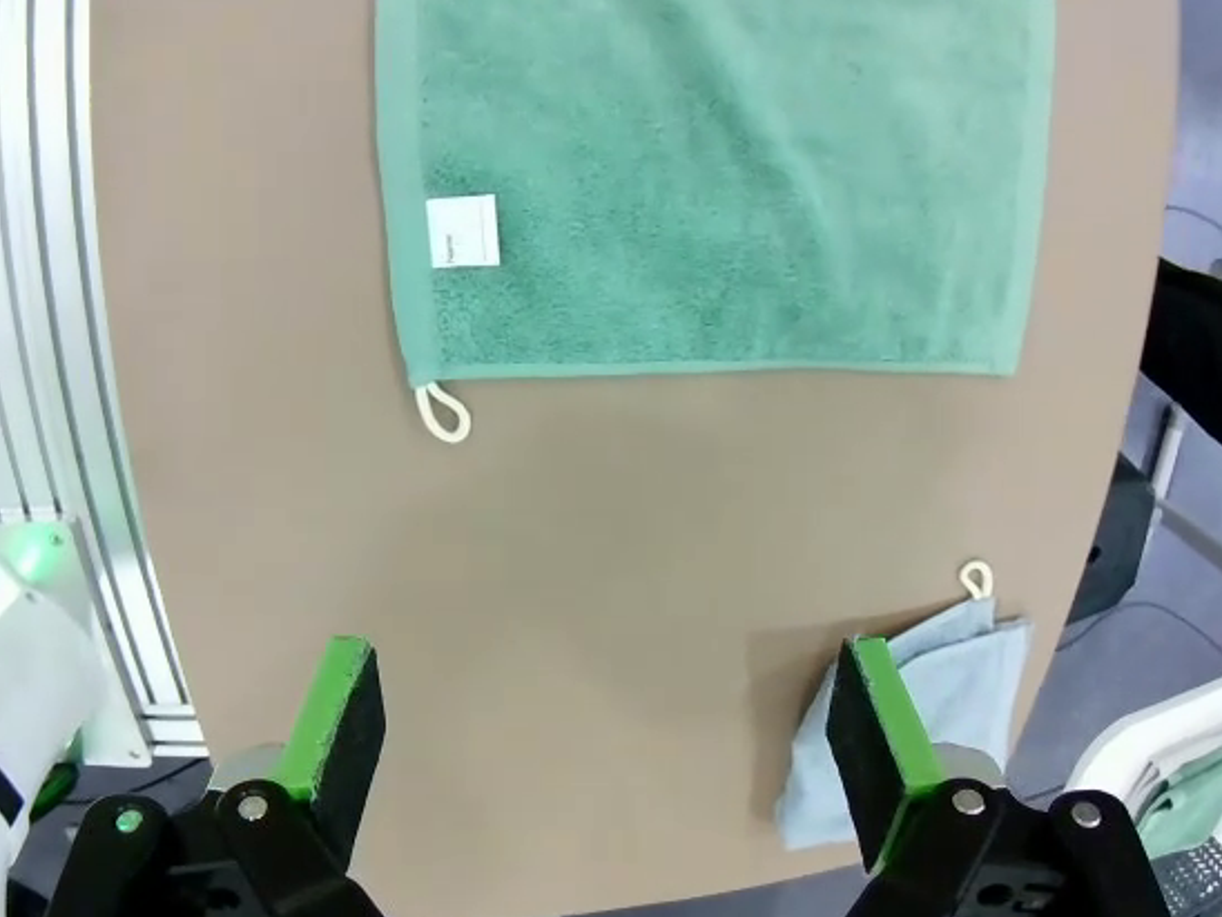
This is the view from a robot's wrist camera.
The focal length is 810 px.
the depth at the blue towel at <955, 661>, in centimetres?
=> Looks like 48.8 centimetres.
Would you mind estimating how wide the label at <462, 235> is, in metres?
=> Around 0.030 metres across.
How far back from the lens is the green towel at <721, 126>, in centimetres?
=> The camera is 34.3 centimetres from the green towel at <721, 126>.
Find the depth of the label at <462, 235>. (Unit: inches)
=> Roughly 13.7 inches from the viewpoint.
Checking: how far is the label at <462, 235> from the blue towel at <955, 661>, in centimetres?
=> Estimated: 40.7 centimetres.
